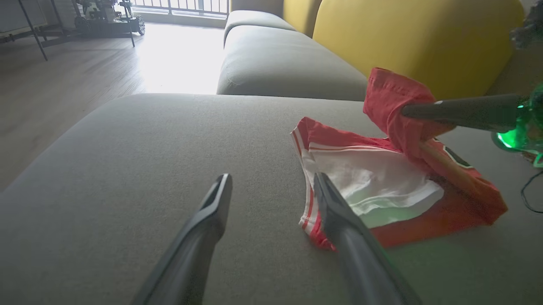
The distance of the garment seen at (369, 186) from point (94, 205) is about 302 mm.
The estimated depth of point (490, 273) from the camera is 205 mm.
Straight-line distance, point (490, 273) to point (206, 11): 4139 mm.
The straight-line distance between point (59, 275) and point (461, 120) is 359 mm.
